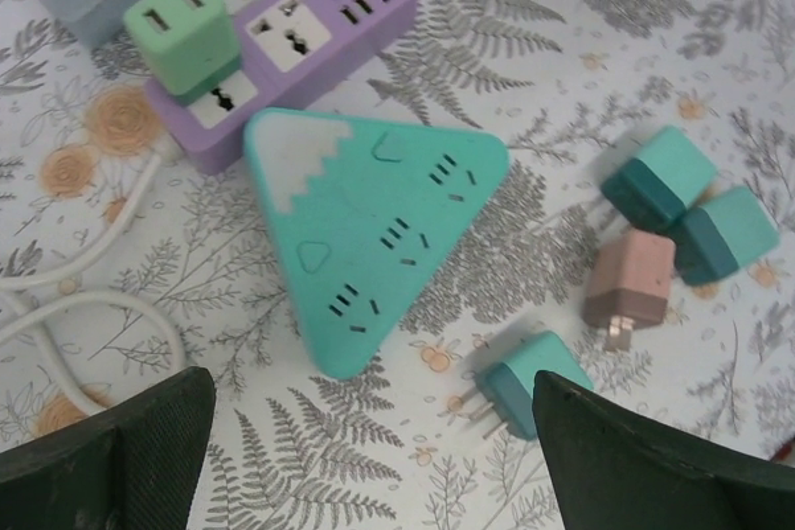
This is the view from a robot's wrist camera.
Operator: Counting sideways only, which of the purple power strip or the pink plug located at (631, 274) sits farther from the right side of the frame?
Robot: the purple power strip
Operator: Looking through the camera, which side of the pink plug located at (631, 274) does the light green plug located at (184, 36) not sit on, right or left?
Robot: right
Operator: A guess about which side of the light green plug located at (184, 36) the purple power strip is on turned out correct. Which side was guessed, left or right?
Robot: right
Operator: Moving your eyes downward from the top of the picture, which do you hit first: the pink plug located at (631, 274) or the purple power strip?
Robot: the purple power strip
